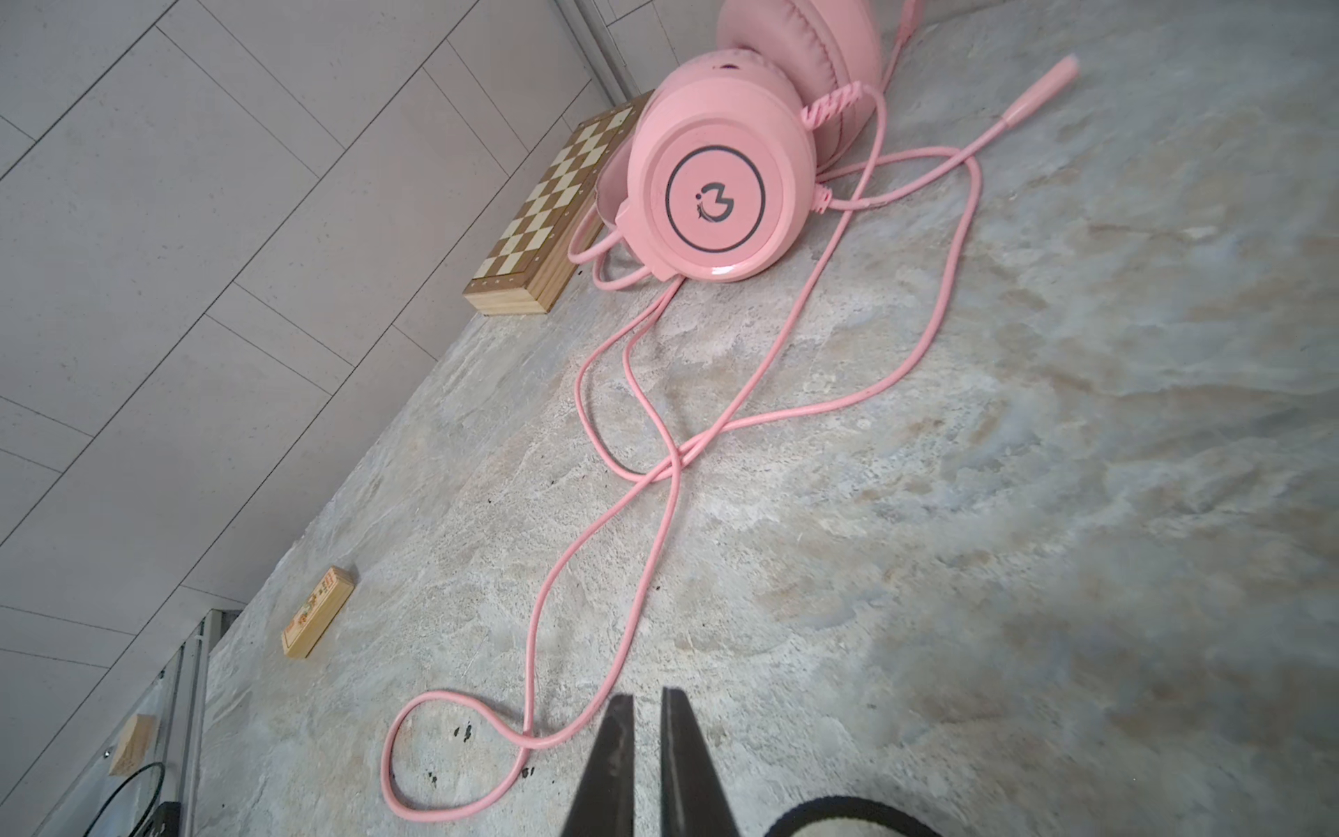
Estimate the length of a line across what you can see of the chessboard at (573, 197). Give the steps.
Physical size ≈ 24.9 cm
Edges: (497, 313), (641, 96)
Size in pixels = √((641 − 497)² + (313 − 96)²) = 260 px
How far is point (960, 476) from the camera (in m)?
0.167
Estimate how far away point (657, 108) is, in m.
0.230
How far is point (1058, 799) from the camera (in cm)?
11.8
